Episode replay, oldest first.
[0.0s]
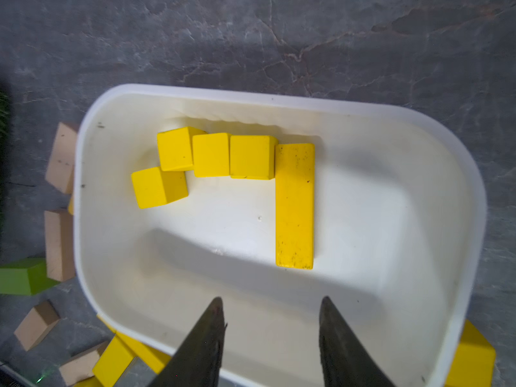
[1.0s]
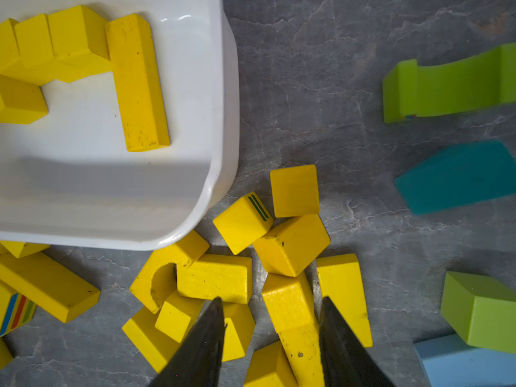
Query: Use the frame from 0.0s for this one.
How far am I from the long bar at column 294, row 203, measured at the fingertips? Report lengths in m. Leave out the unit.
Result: 0.084
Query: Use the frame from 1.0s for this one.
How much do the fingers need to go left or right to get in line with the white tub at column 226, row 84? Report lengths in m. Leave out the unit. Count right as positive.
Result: -0.022
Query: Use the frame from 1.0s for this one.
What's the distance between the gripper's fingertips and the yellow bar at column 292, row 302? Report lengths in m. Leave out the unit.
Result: 0.059
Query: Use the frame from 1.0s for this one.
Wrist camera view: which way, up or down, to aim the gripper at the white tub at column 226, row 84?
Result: up
